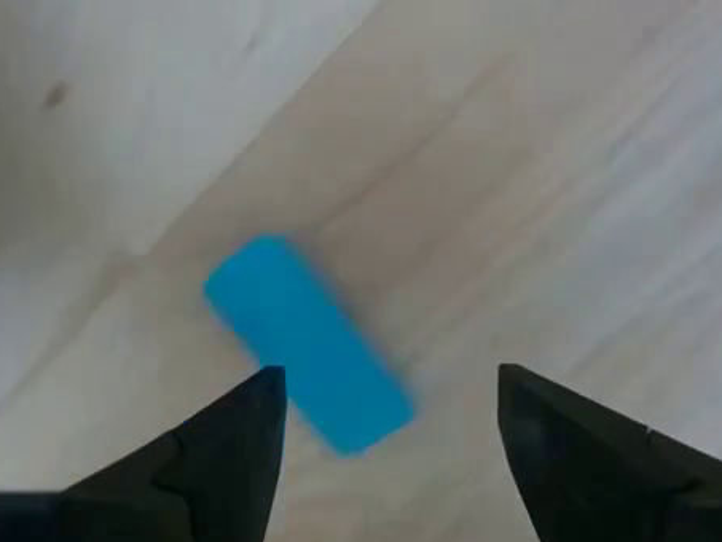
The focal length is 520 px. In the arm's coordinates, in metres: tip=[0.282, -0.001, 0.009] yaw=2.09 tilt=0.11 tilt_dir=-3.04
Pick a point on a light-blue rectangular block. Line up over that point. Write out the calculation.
Light-blue rectangular block: at (303, 345)
Spot straight below the gripper: (385, 375)
Gap right in the image: about -0.017 m
Gap up in the image: about 0.008 m
Image right, in the arm's axes = (cos(yaw), sin(yaw)) = (cos(2.09), sin(2.09)) = (-0.496, 0.868)
Image up, in the arm's axes = (-sin(yaw), cos(yaw)) = (-0.868, -0.496)
Move = gap right * image right + gap up * image up = -0.017 * (-0.496, 0.868) + 0.008 * (-0.868, -0.496) = (0.001, -0.019) m
New position = tip + move = (0.282, -0.001) + (0.001, -0.019) = (0.283, -0.020) m
Distance to move = sqrt(0.001^2 + (-0.019)^2) = 0.019 m
Lined up before the move (within 0.02 m)? 0.019 < 0.02, so yes
